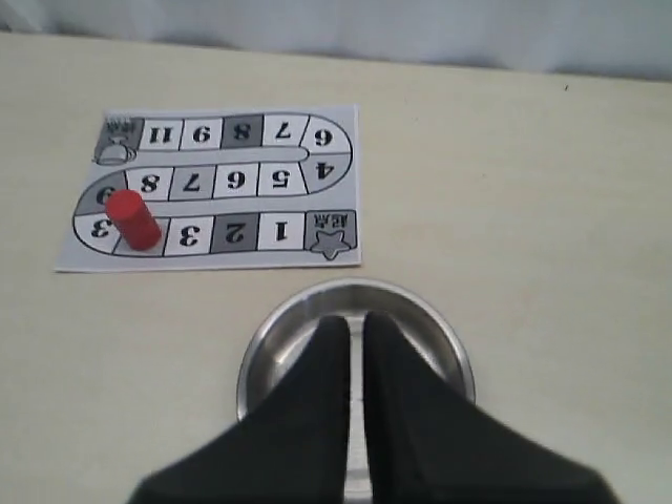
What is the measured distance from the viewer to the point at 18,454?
0.415m

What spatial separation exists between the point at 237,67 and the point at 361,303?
14.34 inches

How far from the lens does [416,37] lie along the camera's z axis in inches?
24.31

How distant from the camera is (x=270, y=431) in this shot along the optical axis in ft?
0.226

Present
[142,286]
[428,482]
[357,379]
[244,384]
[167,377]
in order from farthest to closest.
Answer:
[142,286], [167,377], [244,384], [357,379], [428,482]

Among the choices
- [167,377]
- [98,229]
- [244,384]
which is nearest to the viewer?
[244,384]

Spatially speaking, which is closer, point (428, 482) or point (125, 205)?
point (428, 482)

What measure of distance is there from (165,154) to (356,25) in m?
0.270

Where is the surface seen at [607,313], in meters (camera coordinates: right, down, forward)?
(0.241, 0.073, 0.463)

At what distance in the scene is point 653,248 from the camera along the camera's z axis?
49.6cm

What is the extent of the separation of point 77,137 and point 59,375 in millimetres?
284

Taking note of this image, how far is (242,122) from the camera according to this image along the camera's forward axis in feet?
1.982

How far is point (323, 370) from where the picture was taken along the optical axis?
8.8 centimetres

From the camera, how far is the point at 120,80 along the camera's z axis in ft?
2.129

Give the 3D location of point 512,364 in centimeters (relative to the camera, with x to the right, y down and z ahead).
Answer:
(15.0, 11.3, 44.0)

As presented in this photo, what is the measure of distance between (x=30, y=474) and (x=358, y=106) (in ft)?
1.557

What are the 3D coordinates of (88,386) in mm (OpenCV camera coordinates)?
(-209, 132, 443)

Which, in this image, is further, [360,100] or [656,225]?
[360,100]

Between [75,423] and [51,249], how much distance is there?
0.595 feet

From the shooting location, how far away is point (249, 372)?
401 mm

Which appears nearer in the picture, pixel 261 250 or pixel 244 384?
pixel 244 384

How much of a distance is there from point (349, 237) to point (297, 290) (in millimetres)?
75

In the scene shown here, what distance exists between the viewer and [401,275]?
1.607 feet
